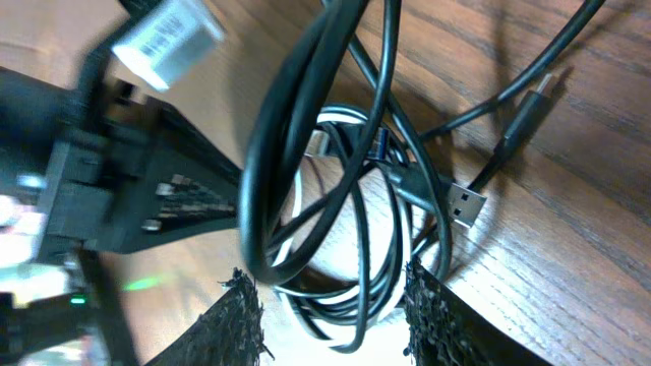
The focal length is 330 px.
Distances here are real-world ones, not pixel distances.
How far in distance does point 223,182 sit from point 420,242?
10.7 centimetres

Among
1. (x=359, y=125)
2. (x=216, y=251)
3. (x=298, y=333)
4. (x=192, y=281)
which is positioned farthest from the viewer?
(x=192, y=281)

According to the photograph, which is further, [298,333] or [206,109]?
[206,109]

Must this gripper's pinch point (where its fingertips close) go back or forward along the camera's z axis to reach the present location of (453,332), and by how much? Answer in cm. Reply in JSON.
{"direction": "back", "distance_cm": 3.1}

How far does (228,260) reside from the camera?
0.26 m

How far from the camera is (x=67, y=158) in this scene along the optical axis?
5.12 inches

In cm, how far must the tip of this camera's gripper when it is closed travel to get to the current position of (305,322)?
11.4

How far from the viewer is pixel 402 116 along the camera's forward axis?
0.12m

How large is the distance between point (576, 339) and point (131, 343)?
0.46 meters

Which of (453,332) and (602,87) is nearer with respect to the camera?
(453,332)

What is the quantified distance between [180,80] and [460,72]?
256 mm

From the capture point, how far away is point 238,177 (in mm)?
195

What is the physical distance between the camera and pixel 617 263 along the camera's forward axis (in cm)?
10.7

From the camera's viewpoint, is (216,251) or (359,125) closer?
(359,125)

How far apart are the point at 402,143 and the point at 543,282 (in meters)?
0.08

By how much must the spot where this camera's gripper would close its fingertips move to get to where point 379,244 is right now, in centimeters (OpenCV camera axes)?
(2.9, -0.3, 7.1)

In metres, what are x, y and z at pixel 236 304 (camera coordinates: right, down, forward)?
(-0.021, 0.031, 0.082)

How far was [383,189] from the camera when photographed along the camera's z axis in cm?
16.4

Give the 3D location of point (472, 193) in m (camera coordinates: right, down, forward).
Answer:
(0.059, 0.005, 0.128)

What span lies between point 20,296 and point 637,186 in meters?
0.58

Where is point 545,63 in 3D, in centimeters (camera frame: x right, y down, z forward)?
(8.0, -4.2, 11.7)

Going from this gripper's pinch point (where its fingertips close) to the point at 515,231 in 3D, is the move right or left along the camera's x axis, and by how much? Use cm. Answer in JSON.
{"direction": "right", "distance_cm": 7.5}

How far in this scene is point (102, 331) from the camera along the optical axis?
0.41m

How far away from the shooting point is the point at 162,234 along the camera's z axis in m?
0.17

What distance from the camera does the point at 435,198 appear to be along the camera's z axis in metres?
0.13

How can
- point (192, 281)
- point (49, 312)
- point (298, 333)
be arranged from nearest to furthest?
point (298, 333), point (192, 281), point (49, 312)

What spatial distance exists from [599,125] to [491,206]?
44mm
